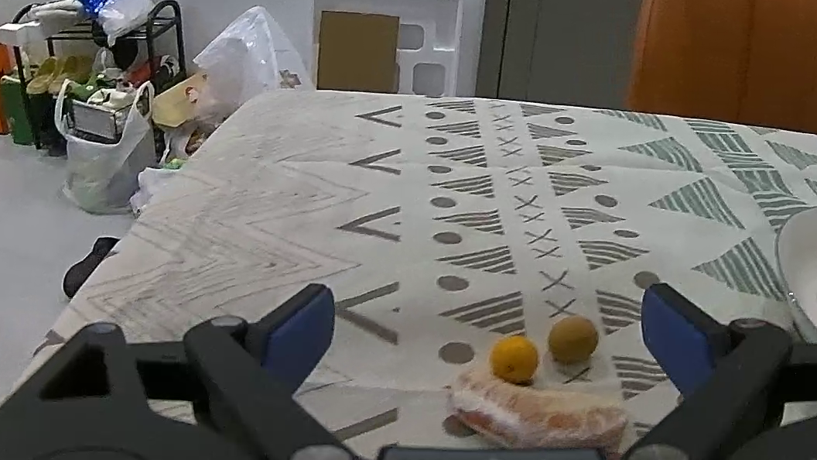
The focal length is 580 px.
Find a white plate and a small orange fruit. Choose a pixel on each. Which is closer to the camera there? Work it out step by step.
White plate: pixel (798, 251), depth ~ 36.2 cm
Small orange fruit: pixel (514, 357), depth ~ 27.4 cm
Comparison: 27.4 < 36.2
Closer to the camera: small orange fruit
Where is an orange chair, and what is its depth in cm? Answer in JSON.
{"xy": [752, 42], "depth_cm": 83.2}
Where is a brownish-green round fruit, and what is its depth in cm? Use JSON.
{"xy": [572, 340], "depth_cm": 29.1}
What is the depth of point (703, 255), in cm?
38.0
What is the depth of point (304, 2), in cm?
166.3
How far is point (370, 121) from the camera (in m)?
0.51
